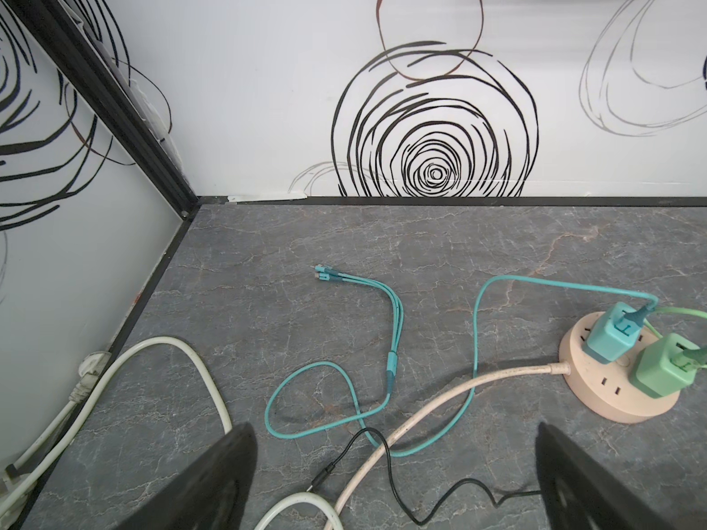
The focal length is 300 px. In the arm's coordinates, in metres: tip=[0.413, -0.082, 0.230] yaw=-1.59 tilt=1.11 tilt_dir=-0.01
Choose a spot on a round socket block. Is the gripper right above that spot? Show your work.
Round socket block: pixel (600, 385)
Where the gripper would land: (396, 485)
Gap right in the image: about 0.197 m
Gap up in the image: about 0.071 m
Image right, in the arm's axes = (cos(yaw), sin(yaw)) = (cos(-1.59), sin(-1.59)) = (-0.019, -1.000)
Image up, in the arm's axes = (-sin(yaw), cos(yaw)) = (1.000, -0.019)
Move = gap right * image right + gap up * image up = 0.197 * (-0.019, -1.000) + 0.071 * (1.000, -0.019) = (0.067, -0.198) m
New position = tip + move = (0.413, -0.082) + (0.067, -0.198) = (0.480, -0.280) m
Length of the move = sqrt(0.067^2 + (-0.198)^2) = 0.209 m
Lined up (within 0.02 m)? 0.209 >= 0.02, so no
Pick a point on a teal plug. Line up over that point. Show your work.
Teal plug: pixel (615, 332)
Where the gripper would land: (396, 485)
Gap right in the image: about 0.196 m
Gap up in the image: about 0.100 m
Image right, in the arm's axes = (cos(yaw), sin(yaw)) = (cos(-1.59), sin(-1.59)) = (-0.019, -1.000)
Image up, in the arm's axes = (-sin(yaw), cos(yaw)) = (1.000, -0.019)
Move = gap right * image right + gap up * image up = 0.196 * (-0.019, -1.000) + 0.100 * (1.000, -0.019) = (0.096, -0.198) m
New position = tip + move = (0.413, -0.082) + (0.096, -0.198) = (0.509, -0.280) m
Length of the move = sqrt(0.096^2 + (-0.198)^2) = 0.220 m
Lined up already (within 0.02 m)? 0.220 >= 0.02, so no
